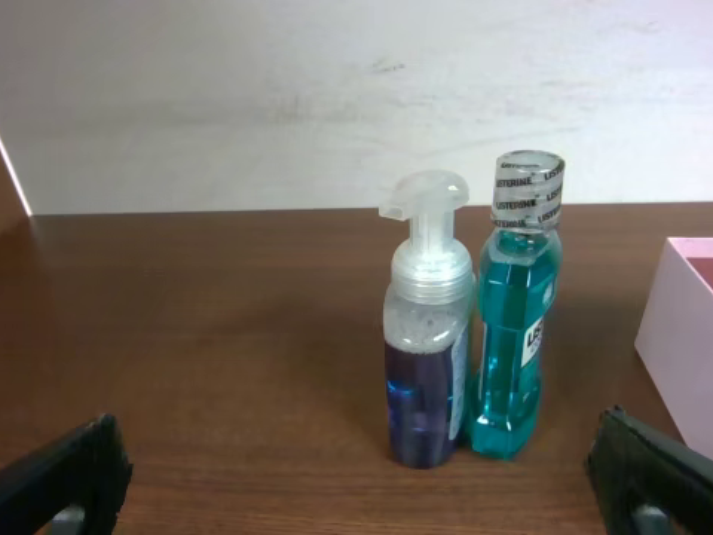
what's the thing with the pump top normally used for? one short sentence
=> It's used to dispense liquid or foam, such as soap, by pressing the pump.
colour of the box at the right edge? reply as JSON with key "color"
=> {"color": "pink"}
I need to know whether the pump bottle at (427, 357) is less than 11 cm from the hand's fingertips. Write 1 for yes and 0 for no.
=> 0
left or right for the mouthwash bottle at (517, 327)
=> Right
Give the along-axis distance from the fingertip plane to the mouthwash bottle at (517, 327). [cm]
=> 13.3 cm
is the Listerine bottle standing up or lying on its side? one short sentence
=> The Listerine bottle is standing upright.
